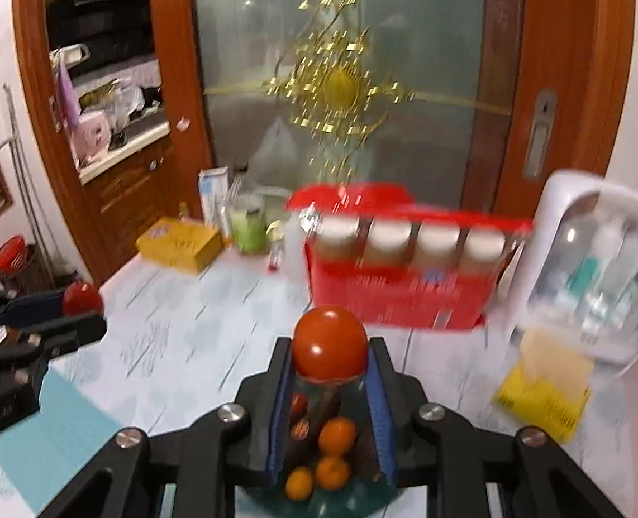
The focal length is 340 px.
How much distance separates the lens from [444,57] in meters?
0.462

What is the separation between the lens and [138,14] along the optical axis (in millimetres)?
1544

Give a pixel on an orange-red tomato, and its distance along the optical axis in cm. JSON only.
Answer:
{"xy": [329, 341], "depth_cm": 11.2}

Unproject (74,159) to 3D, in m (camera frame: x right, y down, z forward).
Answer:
(-0.965, -0.388, 1.046)

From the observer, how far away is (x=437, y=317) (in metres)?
0.511

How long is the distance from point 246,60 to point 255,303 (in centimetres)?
46.9

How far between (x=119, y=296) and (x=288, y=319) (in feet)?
1.215

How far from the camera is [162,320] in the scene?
1.888ft

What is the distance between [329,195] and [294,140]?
10.47 inches

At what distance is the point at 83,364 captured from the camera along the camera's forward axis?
0.488m

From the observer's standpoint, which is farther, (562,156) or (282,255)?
(282,255)

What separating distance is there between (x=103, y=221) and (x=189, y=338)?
44.44 inches

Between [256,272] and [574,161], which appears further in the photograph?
[256,272]

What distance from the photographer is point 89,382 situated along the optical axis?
46.0 centimetres

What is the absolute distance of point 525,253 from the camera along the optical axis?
1.479 feet

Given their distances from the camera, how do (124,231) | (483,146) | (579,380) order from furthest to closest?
(124,231) → (483,146) → (579,380)

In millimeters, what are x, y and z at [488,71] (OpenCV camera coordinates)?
(274, -306, 445)

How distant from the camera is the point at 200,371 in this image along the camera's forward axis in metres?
0.492
